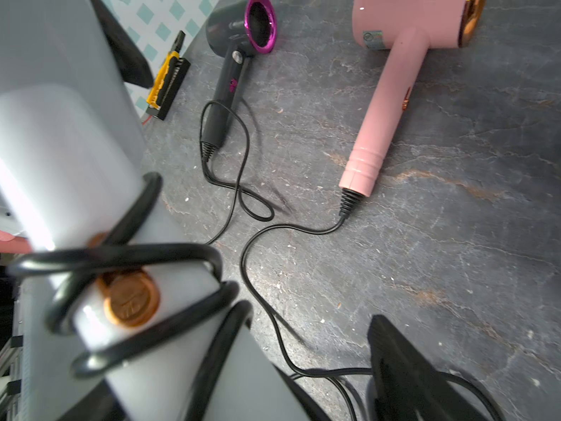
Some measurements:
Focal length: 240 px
- left or right the pink dryer at x=410, y=33: right
- fingertip distance (the black-magenta dryer at x=236, y=48) (metres): 0.43
- gripper advance to level with the pink dryer at x=410, y=33 (metres): 0.23
- the pink dryer at x=410, y=33 height off gripper centerline, wrist view (metres; use signs: + is down): -0.13
